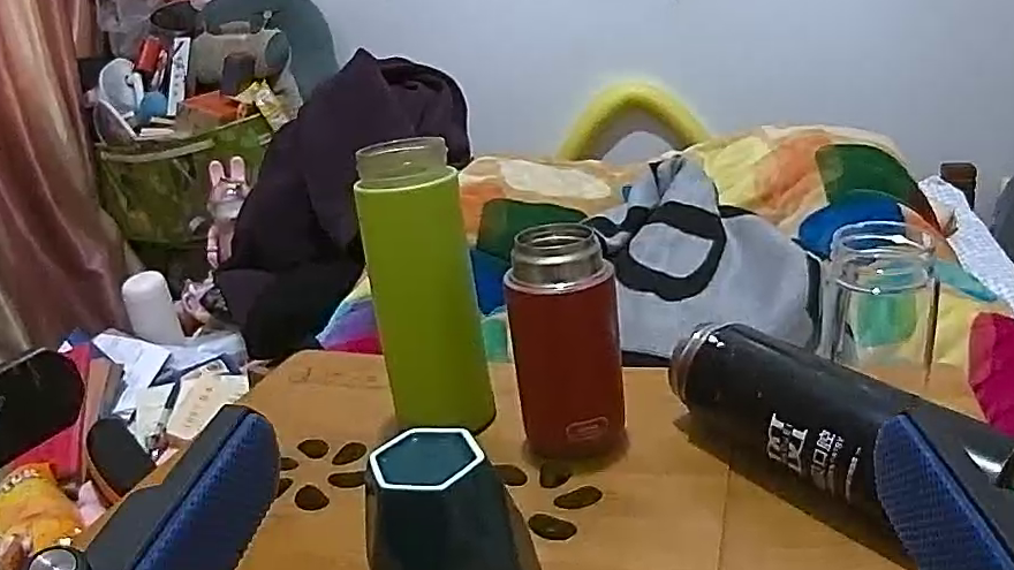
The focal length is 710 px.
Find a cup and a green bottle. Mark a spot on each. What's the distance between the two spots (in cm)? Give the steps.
Cup: pixel (877, 323), depth ≈ 35.3 cm
Green bottle: pixel (410, 218), depth ≈ 38.6 cm
Gap in the image plane ≈ 25.8 cm
Depth gap = 38.6 − 35.3 = 3.3 cm
Distance = √(gap in the image plane² + depth gap²) = √(25.8² + 3.3²) = 26.0 cm
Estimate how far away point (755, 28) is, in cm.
178.0
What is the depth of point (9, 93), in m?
1.449
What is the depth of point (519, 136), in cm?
202.9
